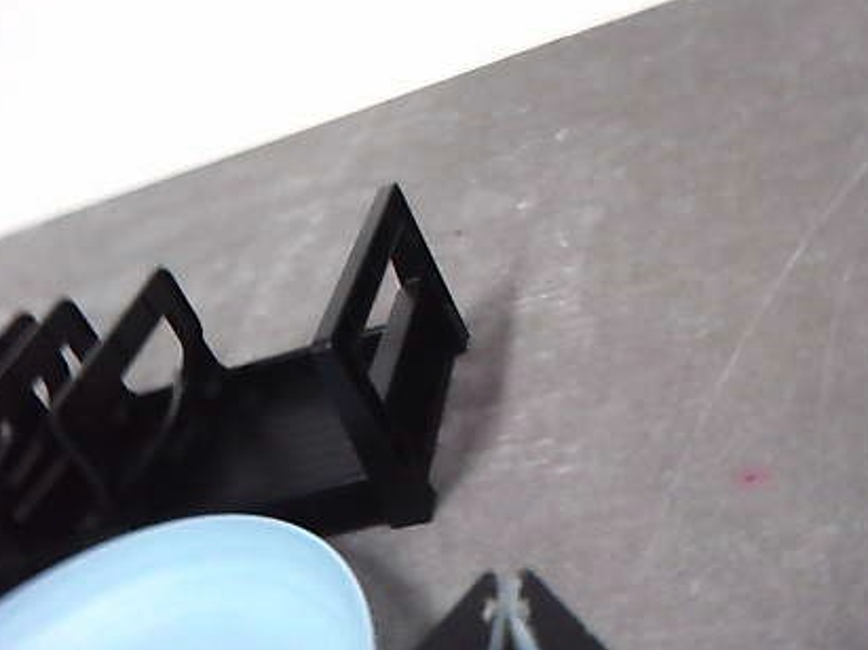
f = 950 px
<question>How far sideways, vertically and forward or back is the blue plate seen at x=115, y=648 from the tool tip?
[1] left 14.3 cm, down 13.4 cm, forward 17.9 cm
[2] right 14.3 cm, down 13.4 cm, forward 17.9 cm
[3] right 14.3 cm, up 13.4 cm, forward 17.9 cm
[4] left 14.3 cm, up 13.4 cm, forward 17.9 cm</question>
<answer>[1] left 14.3 cm, down 13.4 cm, forward 17.9 cm</answer>
